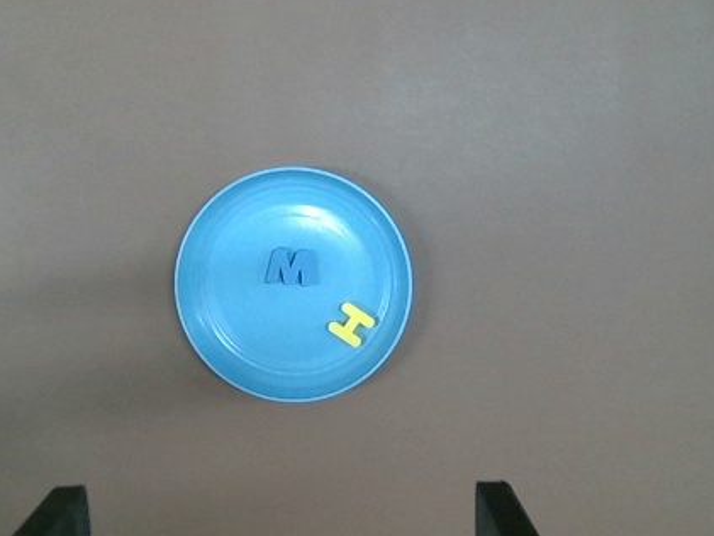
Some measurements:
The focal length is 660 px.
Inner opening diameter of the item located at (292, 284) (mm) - 186 millimeters
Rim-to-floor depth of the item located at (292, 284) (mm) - 15 millimeters
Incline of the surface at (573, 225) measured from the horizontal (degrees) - 0°
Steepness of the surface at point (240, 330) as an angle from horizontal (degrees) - 4°
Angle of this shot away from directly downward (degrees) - 8°
